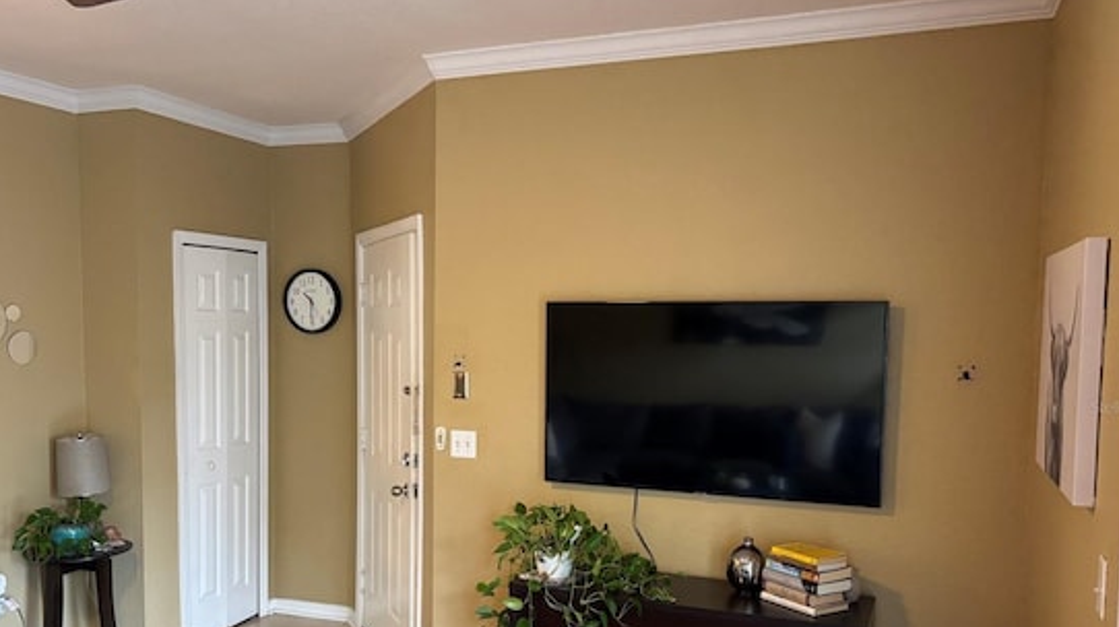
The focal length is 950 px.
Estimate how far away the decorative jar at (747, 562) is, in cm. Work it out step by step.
Edges: (749, 537), (742, 594)
Real size ≈ 19.5 cm
Apparent size = √((749 - 742)² + (594 - 537)²) = 57 px
Depth = focal length · real size / apparent size = 950 · 19.5 / 57 = 325.0 cm
